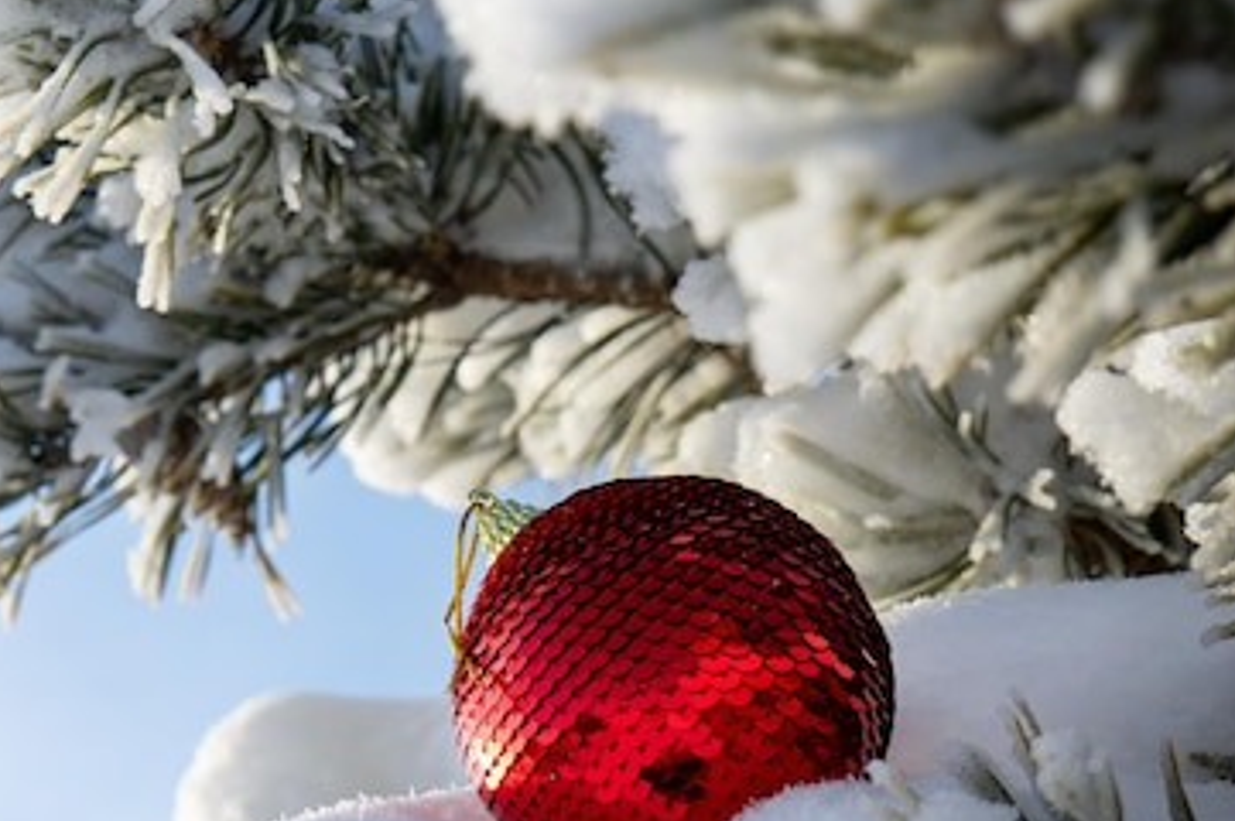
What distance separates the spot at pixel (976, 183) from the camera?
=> 40.1 cm
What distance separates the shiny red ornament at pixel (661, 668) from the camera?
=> 53.2 cm
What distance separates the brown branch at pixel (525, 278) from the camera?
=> 79.7 cm
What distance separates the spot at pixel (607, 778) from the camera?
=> 53.1 cm
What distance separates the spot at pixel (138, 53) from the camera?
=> 60.4 cm
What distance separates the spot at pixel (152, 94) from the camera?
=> 61.4 cm
